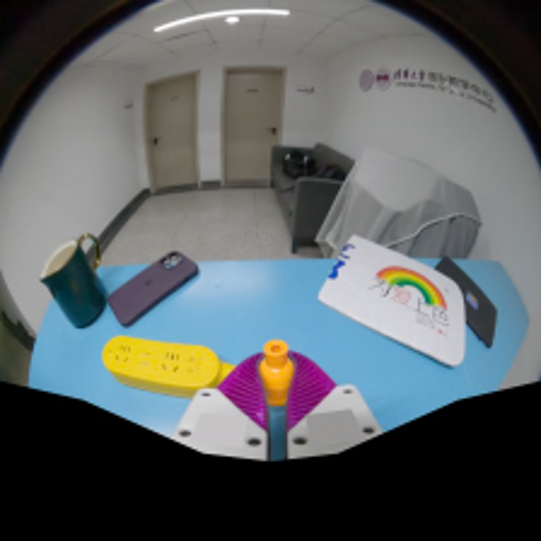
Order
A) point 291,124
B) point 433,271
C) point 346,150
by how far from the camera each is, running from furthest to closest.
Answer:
1. point 291,124
2. point 346,150
3. point 433,271

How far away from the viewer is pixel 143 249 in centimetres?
182.5

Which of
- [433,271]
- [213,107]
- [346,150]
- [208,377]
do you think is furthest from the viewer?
[213,107]

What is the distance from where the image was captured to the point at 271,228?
2.19 metres

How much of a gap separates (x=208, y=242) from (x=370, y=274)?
1786 millimetres

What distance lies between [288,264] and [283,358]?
268 millimetres

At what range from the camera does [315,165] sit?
2.33 metres

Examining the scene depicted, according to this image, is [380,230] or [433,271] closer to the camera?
[433,271]

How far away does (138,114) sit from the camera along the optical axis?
6.758 ft

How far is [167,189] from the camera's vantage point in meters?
3.04

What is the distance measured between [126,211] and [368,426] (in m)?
3.26

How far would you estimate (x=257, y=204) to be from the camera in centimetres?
266.6

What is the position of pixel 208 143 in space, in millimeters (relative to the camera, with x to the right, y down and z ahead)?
(-938, -1910, 2688)

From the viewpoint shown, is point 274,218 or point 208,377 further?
point 274,218

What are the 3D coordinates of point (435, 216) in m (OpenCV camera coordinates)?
(0.603, -0.196, 0.573)

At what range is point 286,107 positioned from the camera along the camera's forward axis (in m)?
2.44

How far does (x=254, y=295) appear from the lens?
1.044ft

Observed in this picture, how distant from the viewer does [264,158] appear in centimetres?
303.2

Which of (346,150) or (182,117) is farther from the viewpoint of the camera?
(182,117)

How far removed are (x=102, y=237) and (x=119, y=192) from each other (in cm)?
81.4

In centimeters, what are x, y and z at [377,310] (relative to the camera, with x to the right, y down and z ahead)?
(16.5, 6.2, 29.3)

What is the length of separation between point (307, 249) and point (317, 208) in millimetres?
438

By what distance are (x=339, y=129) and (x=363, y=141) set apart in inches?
25.80
